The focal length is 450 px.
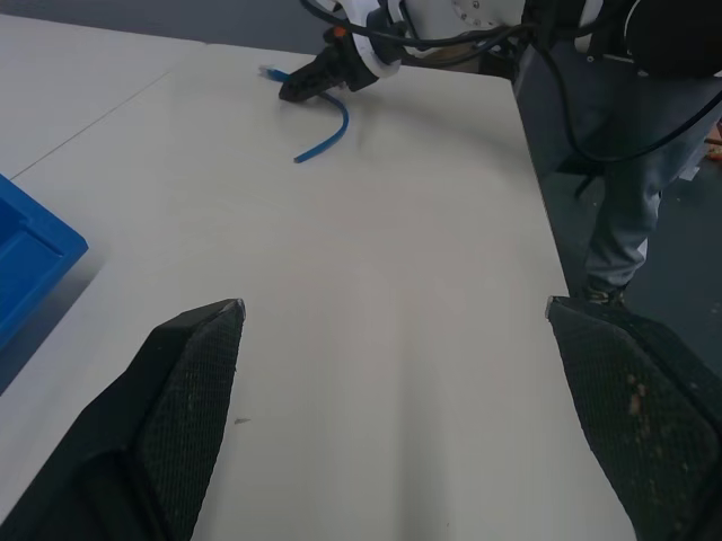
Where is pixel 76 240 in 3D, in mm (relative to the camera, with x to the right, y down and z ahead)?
(-141, -16, 218)

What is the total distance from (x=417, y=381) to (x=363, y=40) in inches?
10.88

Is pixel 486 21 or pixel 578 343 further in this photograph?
pixel 486 21

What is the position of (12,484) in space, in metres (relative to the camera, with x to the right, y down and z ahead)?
(-0.133, 0.081, 0.168)

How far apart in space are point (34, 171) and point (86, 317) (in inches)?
6.58

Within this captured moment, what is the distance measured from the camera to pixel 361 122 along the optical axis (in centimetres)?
41.5

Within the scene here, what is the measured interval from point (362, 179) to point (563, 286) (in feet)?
0.545

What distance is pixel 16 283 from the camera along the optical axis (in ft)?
0.632

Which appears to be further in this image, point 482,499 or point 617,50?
point 617,50

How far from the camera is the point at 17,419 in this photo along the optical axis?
0.605 ft

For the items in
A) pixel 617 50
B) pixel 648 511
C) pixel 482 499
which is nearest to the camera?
pixel 648 511

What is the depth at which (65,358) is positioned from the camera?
0.207 m

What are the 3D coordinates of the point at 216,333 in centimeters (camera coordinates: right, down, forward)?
(-2.8, 1.2, 8.5)

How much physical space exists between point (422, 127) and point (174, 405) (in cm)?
39.5

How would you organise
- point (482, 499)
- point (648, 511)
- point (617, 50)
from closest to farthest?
1. point (648, 511)
2. point (482, 499)
3. point (617, 50)

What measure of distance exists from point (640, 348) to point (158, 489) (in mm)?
75

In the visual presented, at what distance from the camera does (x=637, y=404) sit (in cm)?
7.0

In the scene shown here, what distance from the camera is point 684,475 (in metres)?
0.061

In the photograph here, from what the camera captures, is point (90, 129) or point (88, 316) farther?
point (90, 129)

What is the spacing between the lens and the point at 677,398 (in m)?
0.062

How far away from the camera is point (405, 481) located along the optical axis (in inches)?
7.20

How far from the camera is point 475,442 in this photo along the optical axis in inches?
7.82

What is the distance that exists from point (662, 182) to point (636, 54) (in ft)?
2.406
